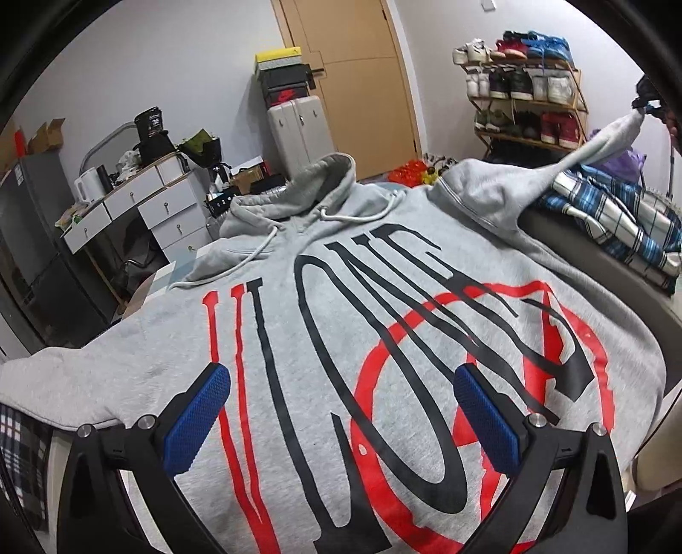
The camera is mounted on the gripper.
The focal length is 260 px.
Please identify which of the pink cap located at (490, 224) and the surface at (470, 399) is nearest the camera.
No pink cap in view, so I can't say.

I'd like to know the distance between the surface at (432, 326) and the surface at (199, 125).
182.2 cm

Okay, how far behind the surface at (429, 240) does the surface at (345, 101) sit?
120.5 cm

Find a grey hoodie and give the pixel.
(384, 307)

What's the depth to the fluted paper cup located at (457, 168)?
I can't find the fluted paper cup in this picture.

